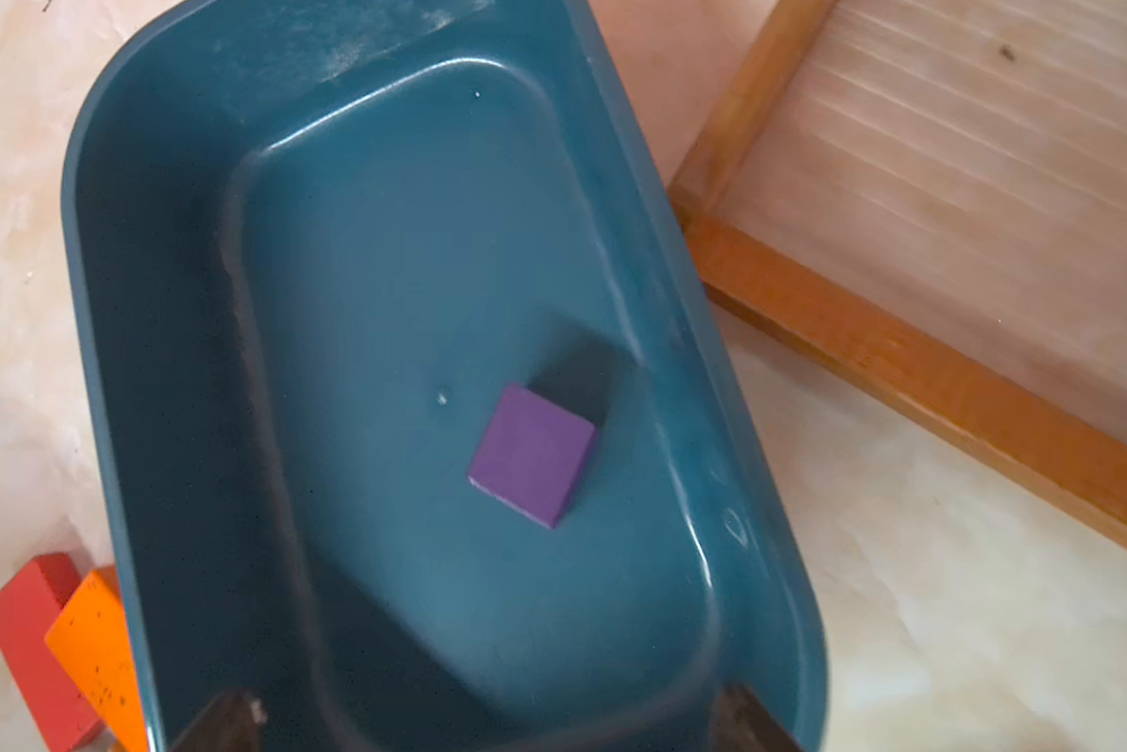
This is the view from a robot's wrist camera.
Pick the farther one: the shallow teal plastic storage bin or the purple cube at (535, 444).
the shallow teal plastic storage bin
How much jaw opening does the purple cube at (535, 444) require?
2.9 centimetres
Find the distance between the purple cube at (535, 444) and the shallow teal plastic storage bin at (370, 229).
10.2 centimetres
